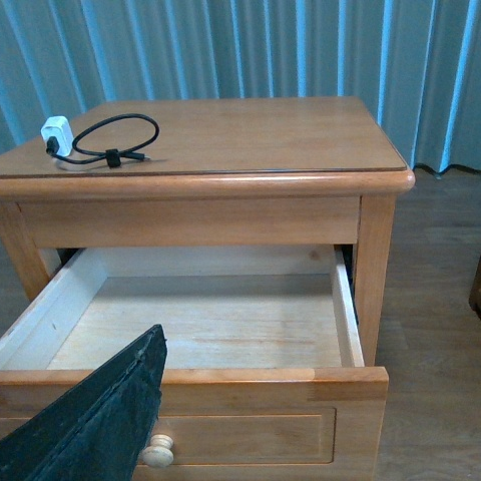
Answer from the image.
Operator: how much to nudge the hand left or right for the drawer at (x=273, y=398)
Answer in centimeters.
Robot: 2.1 to the left
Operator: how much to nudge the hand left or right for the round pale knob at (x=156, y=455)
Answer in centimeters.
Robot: 11.3 to the left
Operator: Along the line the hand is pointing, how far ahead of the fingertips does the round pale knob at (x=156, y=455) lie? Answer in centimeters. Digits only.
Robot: 11.0
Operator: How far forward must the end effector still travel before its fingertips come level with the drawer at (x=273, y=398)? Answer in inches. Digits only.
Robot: 5.0
